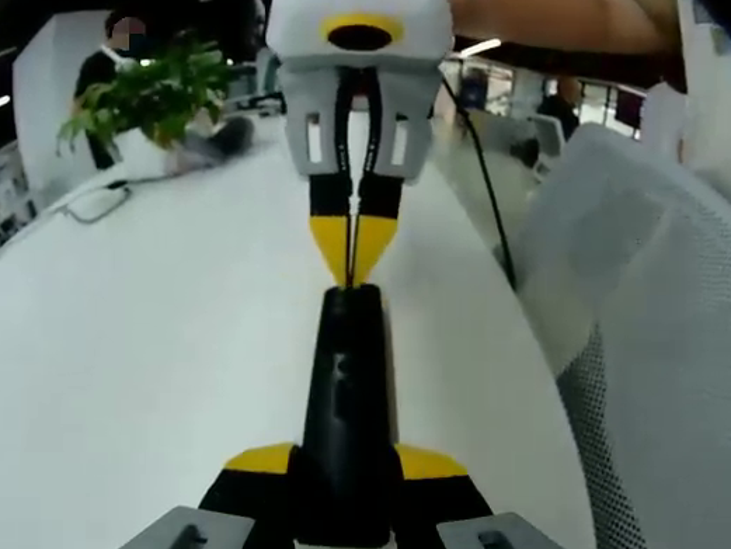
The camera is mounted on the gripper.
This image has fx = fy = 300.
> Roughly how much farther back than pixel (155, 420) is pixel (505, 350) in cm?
Just about 5.1 cm.
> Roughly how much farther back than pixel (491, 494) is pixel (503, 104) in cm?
Just about 311.3 cm.
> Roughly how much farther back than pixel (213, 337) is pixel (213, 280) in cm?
Just about 4.8 cm.
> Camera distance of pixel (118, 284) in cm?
Approximately 21.1 cm.
